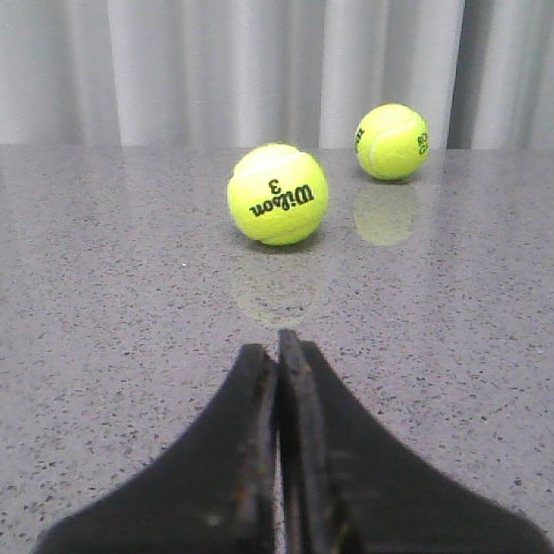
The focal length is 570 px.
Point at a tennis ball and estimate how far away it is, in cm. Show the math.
Pixel: (278, 187)
Edge pixels: (227, 195), (328, 195)
Span in the image = 328 - 227 = 101 px
Physical span ≈ 6.4 cm
Depth = focal length × physical span / span in the image = 570 × 6.4 / 101 = 36.1 cm
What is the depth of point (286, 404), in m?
0.101
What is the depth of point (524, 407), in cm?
23.3
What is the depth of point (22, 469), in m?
0.201
